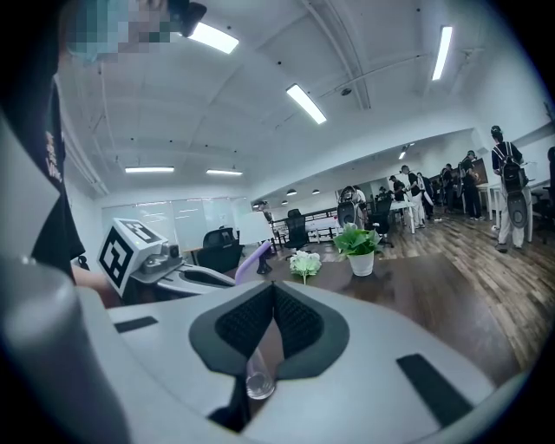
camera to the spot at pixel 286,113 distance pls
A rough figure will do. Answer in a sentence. The spot at pixel 286,113 lies at roughly 2.9 m from the camera.
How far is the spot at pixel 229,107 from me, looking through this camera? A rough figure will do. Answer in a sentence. The camera depth at the spot at pixel 229,107 is 2.4 m.
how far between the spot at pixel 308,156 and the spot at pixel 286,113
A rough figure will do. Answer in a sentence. The direct distance between the spot at pixel 308,156 and the spot at pixel 286,113 works out to 1.4 m.
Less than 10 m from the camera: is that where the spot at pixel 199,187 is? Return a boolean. True
